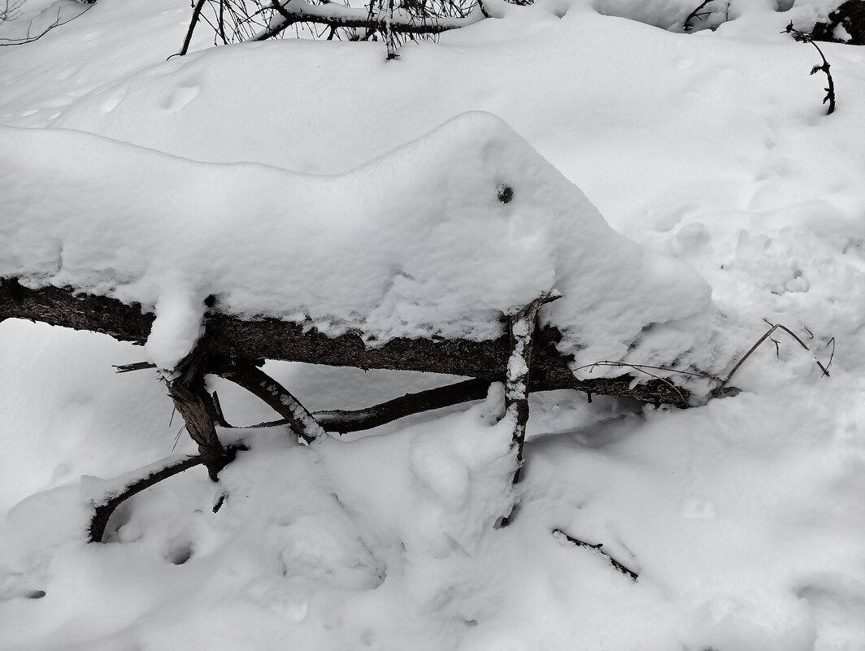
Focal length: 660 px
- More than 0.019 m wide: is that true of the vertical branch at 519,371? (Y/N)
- Y
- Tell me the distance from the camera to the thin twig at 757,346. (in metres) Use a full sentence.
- Looking through the camera, the thin twig at 757,346 is about 1.66 m away.
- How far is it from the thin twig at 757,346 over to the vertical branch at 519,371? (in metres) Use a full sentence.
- The straight-line distance between the thin twig at 757,346 and the vertical branch at 519,371 is 0.62 m.
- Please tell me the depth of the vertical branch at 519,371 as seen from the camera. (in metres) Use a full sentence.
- The z-distance from the camera to the vertical branch at 519,371 is 1.57 m.
